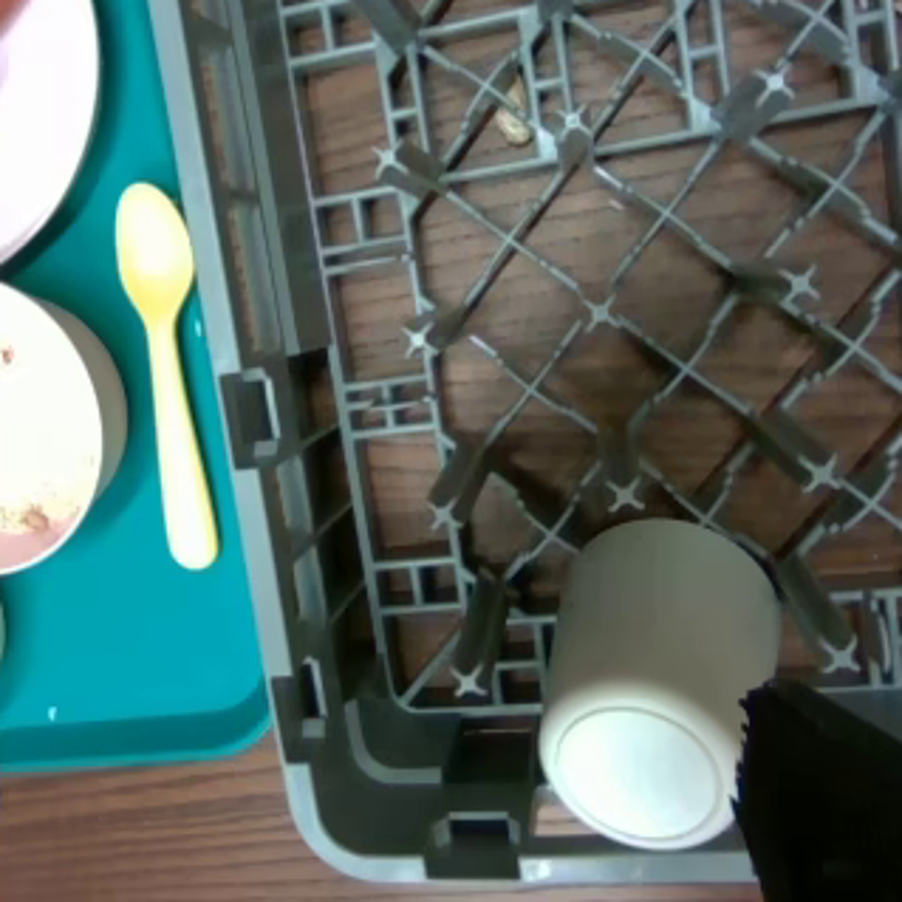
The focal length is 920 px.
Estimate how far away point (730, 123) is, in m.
0.305
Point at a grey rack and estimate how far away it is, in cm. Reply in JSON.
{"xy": [832, 267], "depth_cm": 31.5}
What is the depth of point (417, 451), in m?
0.359
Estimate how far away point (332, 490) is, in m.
0.349
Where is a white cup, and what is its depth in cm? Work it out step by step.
Location: (668, 609)
Edges: (611, 836), (699, 526)
Apparent size = sqrt((699 - 611)^2 + (836 - 526)^2) = 322 px
Actual size ≈ 10.3 cm
Depth = focal length * actual size / apparent size = 920 * 10.3 / 322 = 29.4 cm
